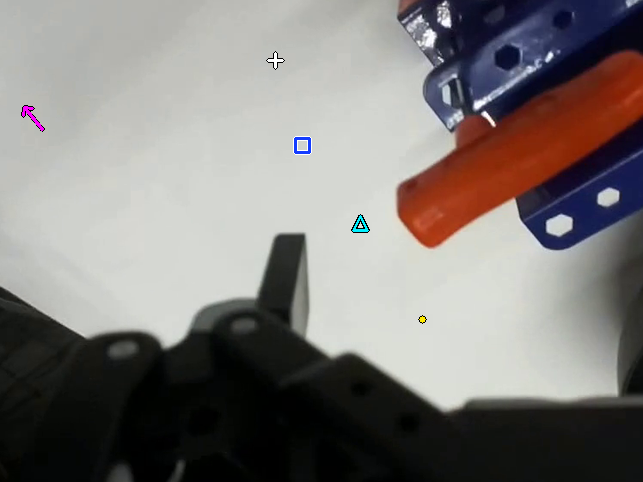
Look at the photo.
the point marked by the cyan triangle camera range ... 33 cm
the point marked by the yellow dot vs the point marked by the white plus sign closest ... the point marked by the white plus sign
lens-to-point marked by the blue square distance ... 31 cm
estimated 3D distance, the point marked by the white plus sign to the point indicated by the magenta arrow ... 13 cm
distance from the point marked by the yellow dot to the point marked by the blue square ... 12 cm
